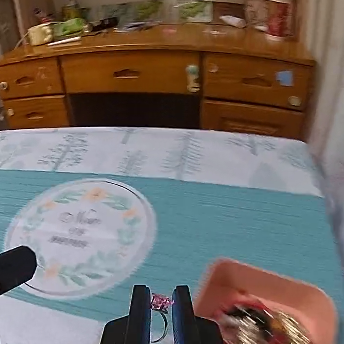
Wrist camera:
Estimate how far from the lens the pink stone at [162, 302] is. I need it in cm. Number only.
28.2

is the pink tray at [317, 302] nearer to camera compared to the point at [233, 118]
Yep.

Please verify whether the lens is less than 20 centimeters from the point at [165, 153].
Nope.

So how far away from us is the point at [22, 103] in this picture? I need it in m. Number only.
1.101

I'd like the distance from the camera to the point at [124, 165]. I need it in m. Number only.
0.482

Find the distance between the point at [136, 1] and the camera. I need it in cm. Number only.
129.2

